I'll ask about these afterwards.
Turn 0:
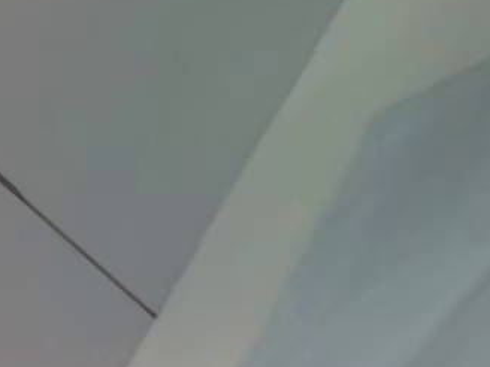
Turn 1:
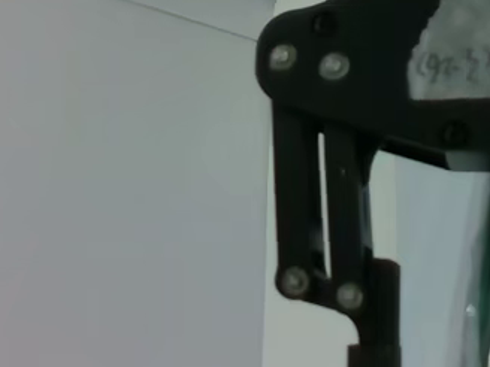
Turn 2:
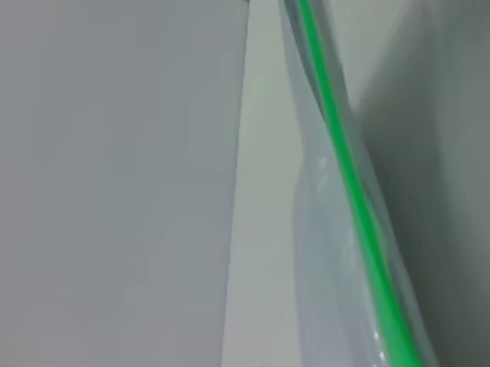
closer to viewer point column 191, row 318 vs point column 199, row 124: Point column 191, row 318
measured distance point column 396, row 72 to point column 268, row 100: 229 mm
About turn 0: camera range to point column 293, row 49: 780 mm
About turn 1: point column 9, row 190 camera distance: 604 mm
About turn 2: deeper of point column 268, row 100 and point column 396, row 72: Point column 268, row 100
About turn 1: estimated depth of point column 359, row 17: 161 mm
